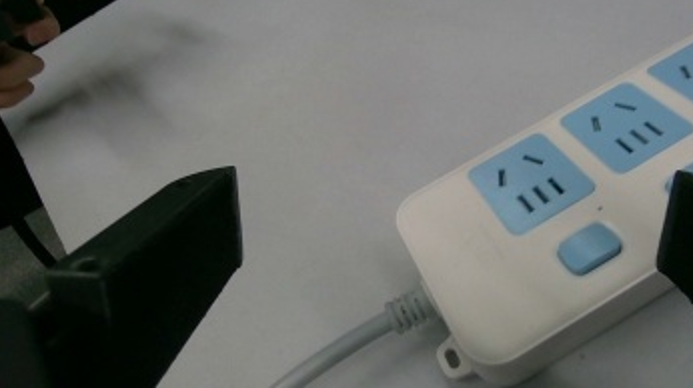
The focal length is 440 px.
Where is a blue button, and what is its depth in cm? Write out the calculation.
Pixel: (591, 247)
Edge pixels: (564, 263), (614, 233)
Apparent size = sqrt((614 - 564)^2 + (263 - 233)^2) = 58 px
Physical size: about 1.8 cm
Depth = focal length * physical size / apparent size = 440 * 1.8 / 58 = 13.7 cm
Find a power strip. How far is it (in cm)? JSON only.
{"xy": [529, 231], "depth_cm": 14.6}
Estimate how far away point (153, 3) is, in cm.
48.7
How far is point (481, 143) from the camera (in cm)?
21.4
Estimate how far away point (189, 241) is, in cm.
7.6
